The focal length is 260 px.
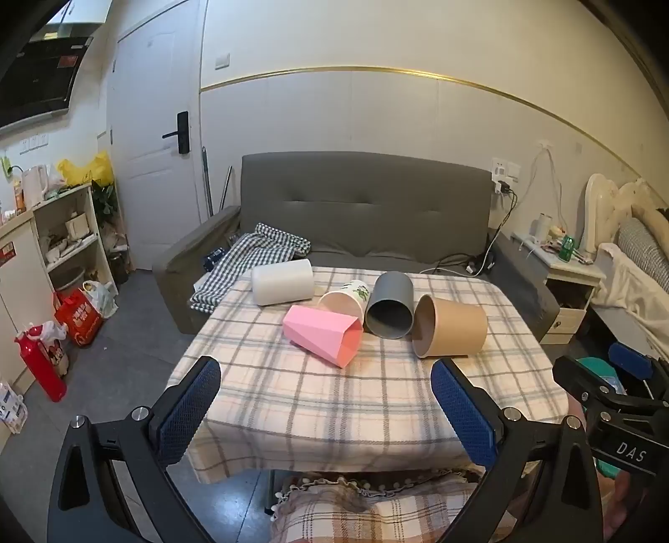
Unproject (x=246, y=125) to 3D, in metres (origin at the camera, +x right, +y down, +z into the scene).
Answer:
(-0.426, -0.732, 1.072)

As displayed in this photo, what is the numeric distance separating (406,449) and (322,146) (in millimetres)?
1165

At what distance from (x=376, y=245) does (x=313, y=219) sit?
0.965 ft

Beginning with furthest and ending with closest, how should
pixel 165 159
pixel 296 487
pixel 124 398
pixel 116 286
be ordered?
1. pixel 116 286
2. pixel 165 159
3. pixel 124 398
4. pixel 296 487

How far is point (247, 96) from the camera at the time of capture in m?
1.000

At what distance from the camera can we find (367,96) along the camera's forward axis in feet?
3.125

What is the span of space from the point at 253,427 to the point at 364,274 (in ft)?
1.272

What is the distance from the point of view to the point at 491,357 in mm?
325

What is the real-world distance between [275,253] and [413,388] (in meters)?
0.760

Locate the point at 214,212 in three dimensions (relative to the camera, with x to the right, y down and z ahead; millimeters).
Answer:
(-661, -334, 1288)

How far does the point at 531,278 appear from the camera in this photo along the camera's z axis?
69.8 cm

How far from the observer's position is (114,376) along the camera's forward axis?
769mm

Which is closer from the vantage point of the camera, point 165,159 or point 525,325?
point 525,325

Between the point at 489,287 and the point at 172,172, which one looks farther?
the point at 172,172

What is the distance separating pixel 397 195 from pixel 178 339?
119.3 centimetres

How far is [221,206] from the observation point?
121.3 cm

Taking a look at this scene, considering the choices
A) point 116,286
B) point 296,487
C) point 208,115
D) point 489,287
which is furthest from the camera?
point 116,286

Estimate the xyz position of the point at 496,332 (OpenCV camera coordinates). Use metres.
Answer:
(0.285, 0.103, 0.376)

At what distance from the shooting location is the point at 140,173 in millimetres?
1244

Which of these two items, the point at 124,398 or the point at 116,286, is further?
the point at 116,286

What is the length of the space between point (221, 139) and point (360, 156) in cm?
72.8

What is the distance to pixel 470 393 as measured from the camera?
76mm

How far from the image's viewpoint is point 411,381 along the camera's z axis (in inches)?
11.62
